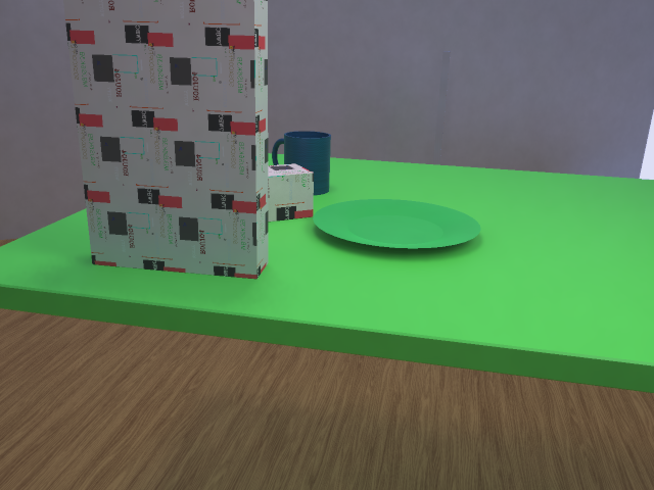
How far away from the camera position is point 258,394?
2.074 m

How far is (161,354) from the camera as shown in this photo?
231.2 cm

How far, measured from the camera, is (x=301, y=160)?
3.307 feet

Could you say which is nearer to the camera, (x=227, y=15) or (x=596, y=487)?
(x=227, y=15)

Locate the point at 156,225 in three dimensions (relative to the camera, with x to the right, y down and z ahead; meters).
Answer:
(-0.192, -0.022, 0.664)

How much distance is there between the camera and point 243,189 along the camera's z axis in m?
0.634

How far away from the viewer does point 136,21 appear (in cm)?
59.3

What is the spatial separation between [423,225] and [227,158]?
354 mm

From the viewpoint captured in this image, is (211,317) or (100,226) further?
(100,226)

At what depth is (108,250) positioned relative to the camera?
26.92 inches

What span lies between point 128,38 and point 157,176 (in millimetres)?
144

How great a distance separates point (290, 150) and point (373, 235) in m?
0.276

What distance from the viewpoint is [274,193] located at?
863mm

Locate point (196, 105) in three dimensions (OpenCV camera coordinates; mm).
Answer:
(-136, -145, 612)

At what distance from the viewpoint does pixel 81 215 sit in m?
0.876

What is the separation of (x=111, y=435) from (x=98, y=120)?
1.474 metres
